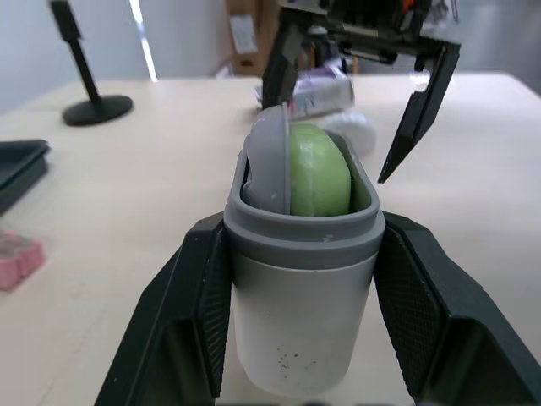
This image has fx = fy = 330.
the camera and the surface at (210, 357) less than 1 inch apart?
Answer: No
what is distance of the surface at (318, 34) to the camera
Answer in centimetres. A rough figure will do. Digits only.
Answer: 20
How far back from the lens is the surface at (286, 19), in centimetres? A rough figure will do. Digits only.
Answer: 20
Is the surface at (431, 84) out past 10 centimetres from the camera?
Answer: Yes
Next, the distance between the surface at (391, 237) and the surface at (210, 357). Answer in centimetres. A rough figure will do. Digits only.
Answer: 5
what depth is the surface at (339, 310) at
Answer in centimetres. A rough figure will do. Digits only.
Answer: 9
